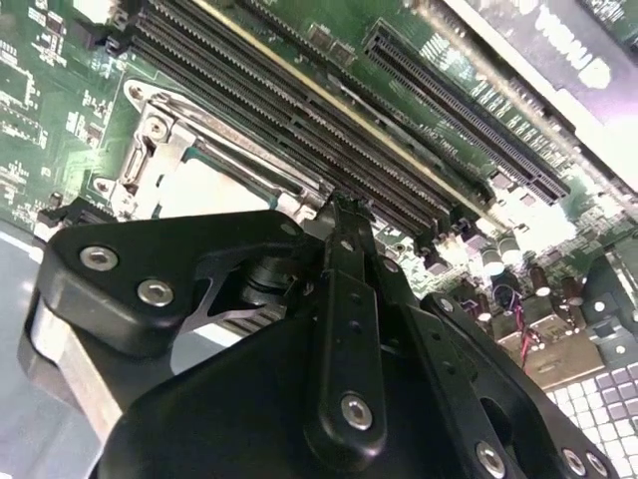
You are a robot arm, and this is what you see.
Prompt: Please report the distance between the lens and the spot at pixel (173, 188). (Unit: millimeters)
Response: 168 mm

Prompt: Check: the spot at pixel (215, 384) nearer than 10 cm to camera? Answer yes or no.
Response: yes

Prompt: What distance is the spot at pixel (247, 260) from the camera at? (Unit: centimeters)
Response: 10.3 cm

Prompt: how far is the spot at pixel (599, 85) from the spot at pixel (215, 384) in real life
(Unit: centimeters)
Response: 7.6 cm

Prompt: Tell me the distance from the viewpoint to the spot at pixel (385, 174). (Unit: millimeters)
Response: 153 mm

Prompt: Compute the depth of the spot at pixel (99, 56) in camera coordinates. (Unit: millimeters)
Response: 141 mm

